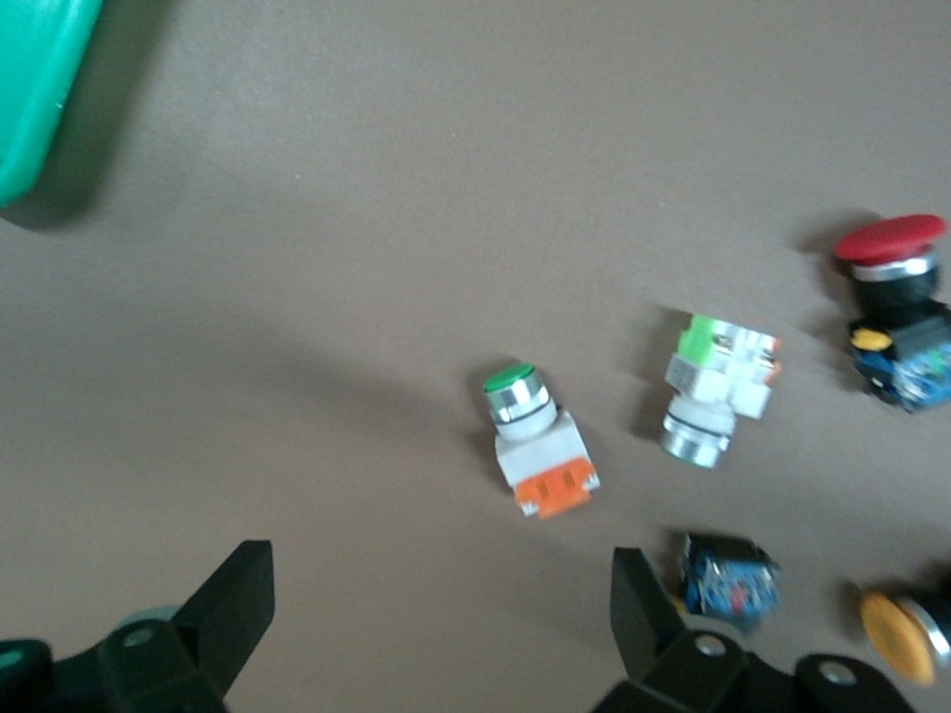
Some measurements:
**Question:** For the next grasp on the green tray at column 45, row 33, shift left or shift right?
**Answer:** left

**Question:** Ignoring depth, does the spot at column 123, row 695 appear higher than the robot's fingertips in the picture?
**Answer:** no

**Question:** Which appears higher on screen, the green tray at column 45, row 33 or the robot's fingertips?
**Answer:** the green tray at column 45, row 33

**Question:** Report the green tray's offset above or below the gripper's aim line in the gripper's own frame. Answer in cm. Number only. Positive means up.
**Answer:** 18.0

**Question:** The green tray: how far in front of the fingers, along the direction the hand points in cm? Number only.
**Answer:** 6.6

